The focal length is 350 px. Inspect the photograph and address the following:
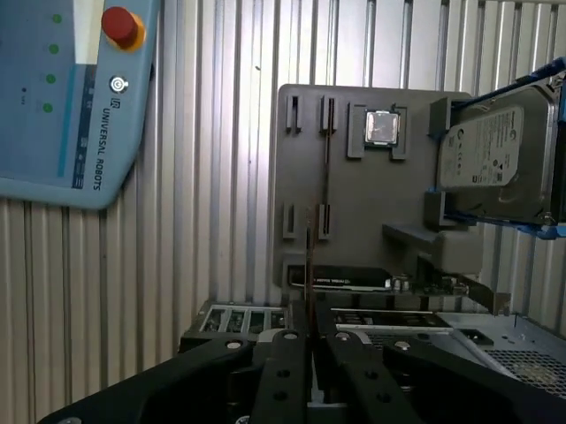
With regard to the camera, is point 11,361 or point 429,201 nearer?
point 429,201

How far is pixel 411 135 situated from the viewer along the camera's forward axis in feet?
1.20

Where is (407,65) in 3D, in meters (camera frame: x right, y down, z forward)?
(0.131, -0.160, 0.368)

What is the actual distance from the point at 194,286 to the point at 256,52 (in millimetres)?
258

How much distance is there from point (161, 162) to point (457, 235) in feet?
0.95

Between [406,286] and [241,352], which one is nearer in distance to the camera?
[241,352]

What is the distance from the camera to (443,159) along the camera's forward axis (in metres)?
0.35

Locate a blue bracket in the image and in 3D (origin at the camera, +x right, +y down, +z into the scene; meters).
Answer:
(548, 70), at (0.177, -0.097, 0.230)

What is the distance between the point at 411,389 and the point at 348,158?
0.29 metres

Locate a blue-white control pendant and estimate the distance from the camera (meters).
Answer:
[62,97], 0.332 meters

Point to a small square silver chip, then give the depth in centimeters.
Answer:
(382, 127), 35.4 centimeters

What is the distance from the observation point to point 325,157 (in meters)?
0.36

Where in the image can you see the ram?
(309, 265)

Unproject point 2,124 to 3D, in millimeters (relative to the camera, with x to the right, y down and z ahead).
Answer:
(-269, -87, 331)

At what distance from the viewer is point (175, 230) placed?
0.38 m

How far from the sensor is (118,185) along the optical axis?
0.34m

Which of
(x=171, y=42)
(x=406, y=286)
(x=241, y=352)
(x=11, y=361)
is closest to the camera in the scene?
(x=241, y=352)

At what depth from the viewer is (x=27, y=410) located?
0.39 m

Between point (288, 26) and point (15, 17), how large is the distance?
0.852 ft

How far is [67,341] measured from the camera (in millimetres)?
384

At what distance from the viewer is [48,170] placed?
336 millimetres
